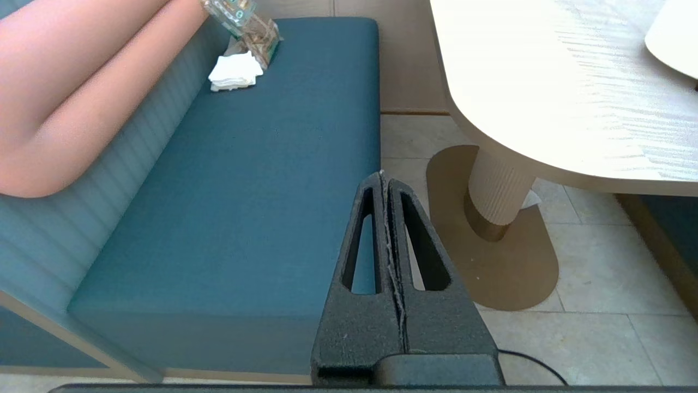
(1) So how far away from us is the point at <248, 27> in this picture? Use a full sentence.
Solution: The point at <248, 27> sits 104 cm from the camera.
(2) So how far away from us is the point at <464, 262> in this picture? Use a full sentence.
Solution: The point at <464, 262> sits 115 cm from the camera.
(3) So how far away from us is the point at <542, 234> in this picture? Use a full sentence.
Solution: The point at <542, 234> sits 123 cm from the camera.
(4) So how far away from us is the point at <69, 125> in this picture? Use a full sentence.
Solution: The point at <69, 125> sits 54 cm from the camera.
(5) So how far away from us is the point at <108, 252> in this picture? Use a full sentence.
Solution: The point at <108, 252> sits 63 cm from the camera.
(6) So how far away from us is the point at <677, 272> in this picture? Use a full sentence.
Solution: The point at <677, 272> sits 111 cm from the camera.
